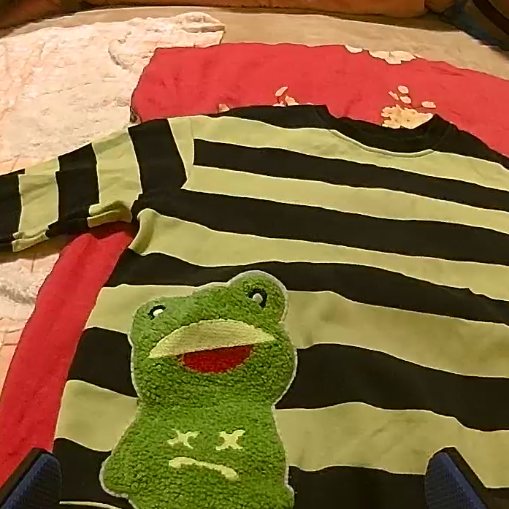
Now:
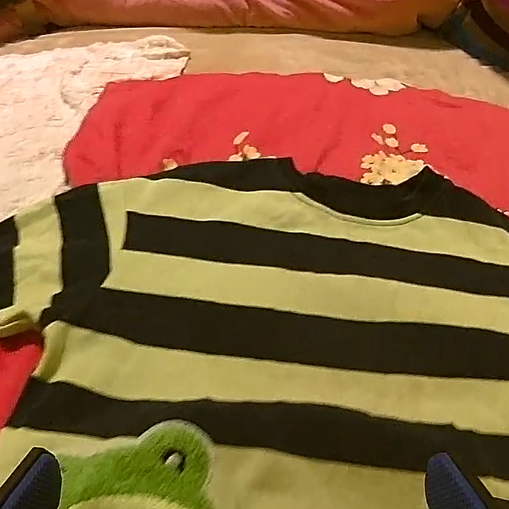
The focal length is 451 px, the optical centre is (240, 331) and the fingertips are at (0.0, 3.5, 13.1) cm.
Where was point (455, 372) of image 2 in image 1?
[467, 258]
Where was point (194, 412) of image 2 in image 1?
[268, 268]
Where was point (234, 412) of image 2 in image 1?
[298, 271]
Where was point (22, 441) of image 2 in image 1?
[121, 294]
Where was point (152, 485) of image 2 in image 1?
[242, 313]
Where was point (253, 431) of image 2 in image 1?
[314, 285]
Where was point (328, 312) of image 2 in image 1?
[363, 212]
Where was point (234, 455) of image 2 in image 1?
[303, 298]
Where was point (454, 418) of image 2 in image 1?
[469, 285]
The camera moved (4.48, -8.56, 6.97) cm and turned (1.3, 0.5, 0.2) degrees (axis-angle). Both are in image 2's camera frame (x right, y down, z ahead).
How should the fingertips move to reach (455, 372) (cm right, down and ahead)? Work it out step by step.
Same point in image 1: (467, 258)
Lens distortion: too large to triangulate
Depth by eye ~ 28.6 cm
Right of the camera ~ 14.9 cm
Down from the camera ~ 2.8 cm
From the fingertips = (right, down, depth) - fingertips = (14.9, 2.8, 28.6) - (0.0, 3.5, 13.1) = (14.9, -0.7, 15.5) cm
If I closed now, would that point be between the fingertips? no
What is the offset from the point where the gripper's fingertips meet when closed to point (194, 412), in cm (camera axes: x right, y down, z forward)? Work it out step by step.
Same point in image 1: (268, 268)
Lens distortion: small
Corrected for the turn = (268, 268) rotated by (-1.3, -0.5, -0.2) degrees = (264, 278)
Parallax in y = 278 - 412 = -134 px
Pixels from centre = 278 - 331 = -53 px
Depth = (focal length * move down - pixels from centre * move ahead) / parallax = (451 * (-8.56) - (-53) * 6.97) / (-134) = (-3860.56 - (-369.41)) / (-134) = -3491.15 / (-134) = 26.1 cm
Right of the camera = (x - centre x) * depth / focal length = (194 - 240) * 26.1 / 451 = -2.7 cm
Down from the camera = (y - centre y) * depth / focal length = (412 - 331) * 26.1 / 451 = 4.7 cm
From the fingertips = (right, down, depth) - fingertips = (-2.7, 4.7, 26.1) - (0.0, 3.5, 13.1) = (-2.7, 1.2, 13.0) cm
If I closed now, would that point be between the fingertips? no
